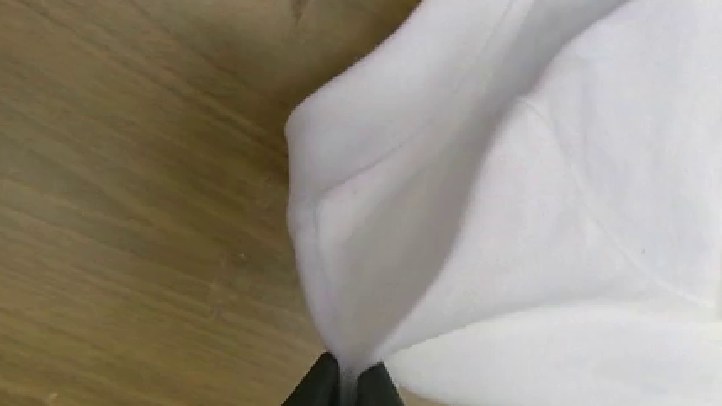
what's the forward distance to the white garment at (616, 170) from the fingertips along the approach axis
(A) 9.4 centimetres
(B) 6.2 centimetres
(C) 4.1 centimetres
Answer:
(A)
How far should you strafe to line up with the white garment?
(A) right: 9.0 centimetres
(B) left: 9.0 centimetres
Answer:
(A)
